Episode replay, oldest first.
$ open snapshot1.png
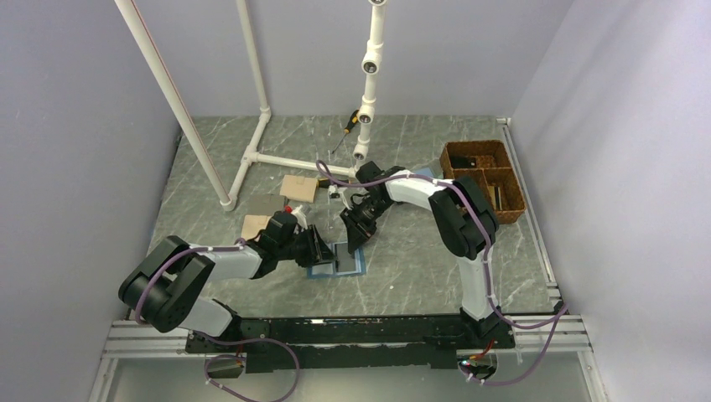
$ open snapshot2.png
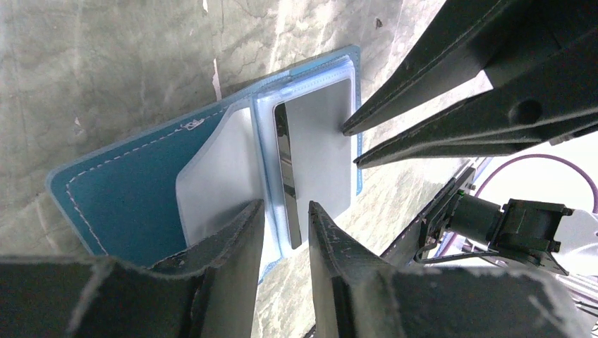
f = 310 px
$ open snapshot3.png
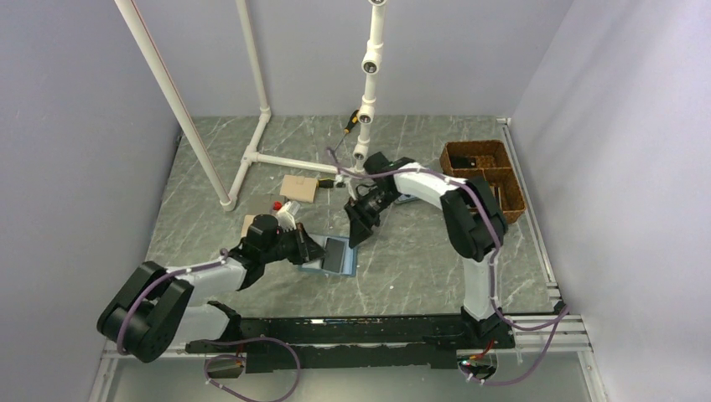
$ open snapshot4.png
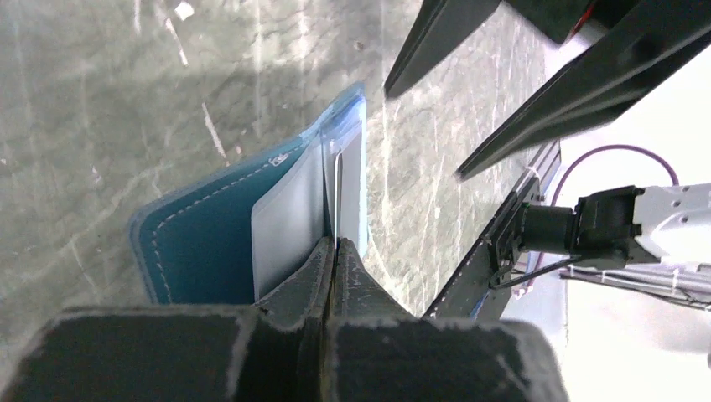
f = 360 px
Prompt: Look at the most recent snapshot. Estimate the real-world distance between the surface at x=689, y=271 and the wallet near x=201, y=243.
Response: 85.9cm

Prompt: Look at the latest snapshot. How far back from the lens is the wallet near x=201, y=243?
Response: 11.0cm

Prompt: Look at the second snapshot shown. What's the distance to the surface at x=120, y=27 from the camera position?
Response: 8.9cm

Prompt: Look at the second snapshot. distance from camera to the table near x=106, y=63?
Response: 8.9cm

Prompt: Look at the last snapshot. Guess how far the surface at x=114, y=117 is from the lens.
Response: 13.0cm

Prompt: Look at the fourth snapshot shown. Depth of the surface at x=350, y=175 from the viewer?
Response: 14.9cm

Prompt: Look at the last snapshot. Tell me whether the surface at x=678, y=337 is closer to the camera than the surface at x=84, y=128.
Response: no

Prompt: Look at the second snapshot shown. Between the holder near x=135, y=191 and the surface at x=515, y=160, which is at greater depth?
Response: the surface at x=515, y=160

